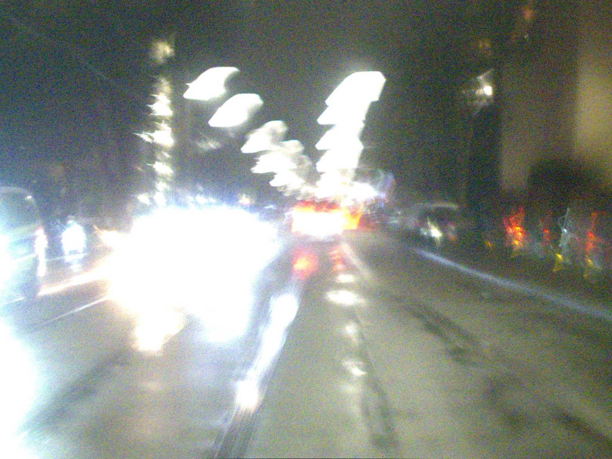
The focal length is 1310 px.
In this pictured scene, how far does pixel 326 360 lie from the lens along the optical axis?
1253 cm

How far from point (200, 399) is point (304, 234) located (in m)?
47.9

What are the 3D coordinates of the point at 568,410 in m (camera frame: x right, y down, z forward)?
(1.96, 1.34, 9.79)

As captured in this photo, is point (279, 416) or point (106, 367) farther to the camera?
point (106, 367)

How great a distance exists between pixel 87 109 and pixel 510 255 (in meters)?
20.6

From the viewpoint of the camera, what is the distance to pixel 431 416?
9.44 meters

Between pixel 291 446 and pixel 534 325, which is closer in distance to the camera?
pixel 291 446

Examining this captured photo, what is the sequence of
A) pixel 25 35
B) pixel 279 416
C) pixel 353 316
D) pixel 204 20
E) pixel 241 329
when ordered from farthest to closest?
pixel 204 20 > pixel 25 35 > pixel 353 316 > pixel 241 329 > pixel 279 416

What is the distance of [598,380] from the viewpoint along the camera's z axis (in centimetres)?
1121

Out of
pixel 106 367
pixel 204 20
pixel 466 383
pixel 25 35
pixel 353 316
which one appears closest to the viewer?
pixel 466 383

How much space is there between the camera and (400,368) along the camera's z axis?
38.9 feet

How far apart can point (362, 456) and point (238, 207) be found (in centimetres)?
5566

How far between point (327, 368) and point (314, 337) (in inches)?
95.3

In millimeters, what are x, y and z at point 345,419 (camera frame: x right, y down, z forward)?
(276, 1335, 9261)

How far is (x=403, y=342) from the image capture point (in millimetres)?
14267

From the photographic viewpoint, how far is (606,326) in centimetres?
1635

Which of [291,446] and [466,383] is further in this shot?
[466,383]

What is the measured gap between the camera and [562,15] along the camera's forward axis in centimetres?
7504

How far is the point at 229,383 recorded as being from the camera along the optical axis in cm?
1073

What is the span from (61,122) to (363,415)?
42.7 metres

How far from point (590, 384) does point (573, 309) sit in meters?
7.88

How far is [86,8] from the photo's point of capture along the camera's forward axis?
5139cm

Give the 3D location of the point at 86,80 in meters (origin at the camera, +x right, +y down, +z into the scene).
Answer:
(-8.66, -5.81, 51.64)
